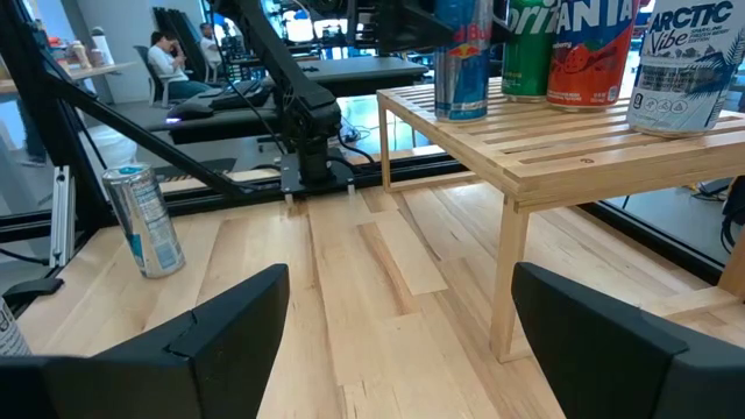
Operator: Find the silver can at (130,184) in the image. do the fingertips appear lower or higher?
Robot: The fingertips are lower in the image.
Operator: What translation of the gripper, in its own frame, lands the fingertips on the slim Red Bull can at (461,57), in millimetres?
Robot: Move the gripper 73 mm right, 67 mm up and 270 mm forward.
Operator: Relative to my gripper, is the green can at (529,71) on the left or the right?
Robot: It's right for the green can at (529,71).
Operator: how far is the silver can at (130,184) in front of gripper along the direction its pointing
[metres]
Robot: 0.296 m ahead.
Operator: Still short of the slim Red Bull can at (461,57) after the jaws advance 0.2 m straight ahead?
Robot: Yep
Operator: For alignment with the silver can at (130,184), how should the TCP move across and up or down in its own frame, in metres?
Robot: Aligning the claw with the silver can at (130,184) in the gripper frame takes 0.270 m left and 0.060 m down.
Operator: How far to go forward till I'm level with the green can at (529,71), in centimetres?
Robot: 34.2 cm.
